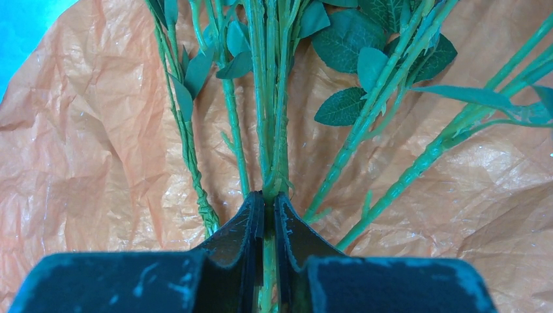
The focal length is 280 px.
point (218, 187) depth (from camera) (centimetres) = 18
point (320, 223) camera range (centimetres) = 16
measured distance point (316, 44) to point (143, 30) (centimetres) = 12
